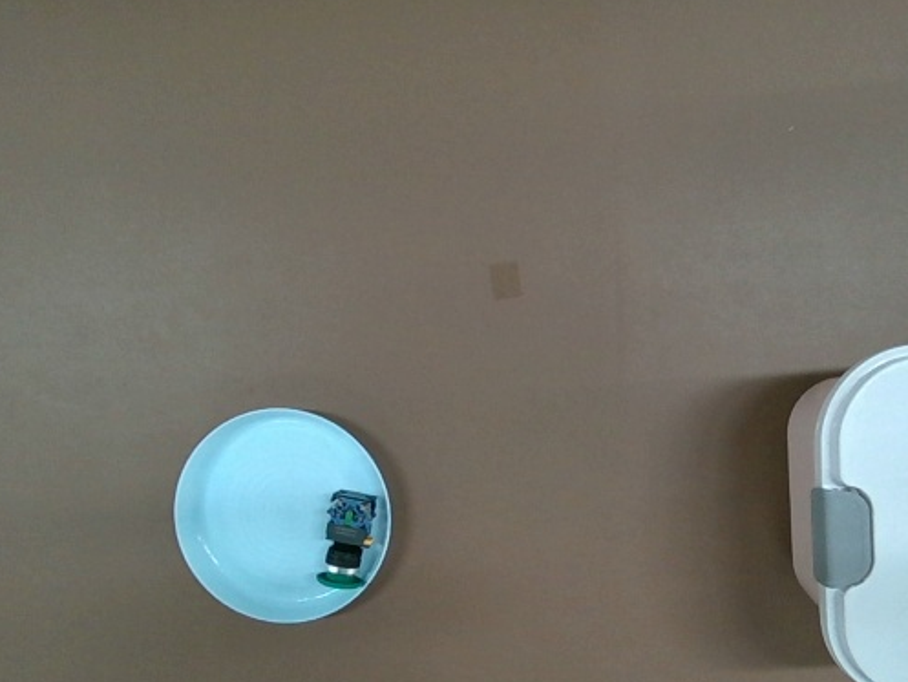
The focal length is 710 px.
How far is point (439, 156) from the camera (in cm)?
58.2
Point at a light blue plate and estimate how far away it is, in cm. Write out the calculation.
Location: (260, 479)
Edge pixels: (174, 515), (390, 515)
Apparent size = 390 - 174 = 216 px
Physical size ≈ 18.5 cm
Distance = focal length * physical size / apparent size = 710 * 18.5 / 216 = 60.8 cm
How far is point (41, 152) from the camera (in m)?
0.587
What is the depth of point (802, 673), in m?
0.621
